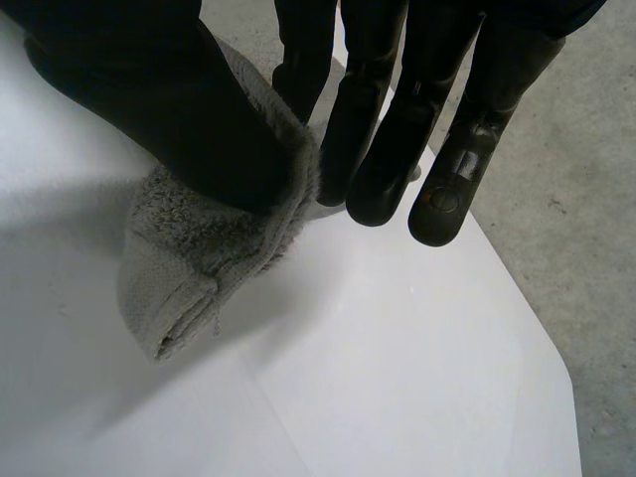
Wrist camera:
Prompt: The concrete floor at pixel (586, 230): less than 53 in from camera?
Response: Yes.

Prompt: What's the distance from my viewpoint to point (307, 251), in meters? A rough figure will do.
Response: Point (307, 251) sits about 0.23 m away.

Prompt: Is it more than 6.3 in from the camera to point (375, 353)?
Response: Yes.

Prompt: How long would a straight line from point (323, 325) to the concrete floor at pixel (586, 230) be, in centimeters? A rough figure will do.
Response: I'd say 52 cm.

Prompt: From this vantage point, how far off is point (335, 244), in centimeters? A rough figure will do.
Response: Maybe 25 cm.

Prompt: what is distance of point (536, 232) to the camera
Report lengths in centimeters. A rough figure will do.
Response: About 59 cm.

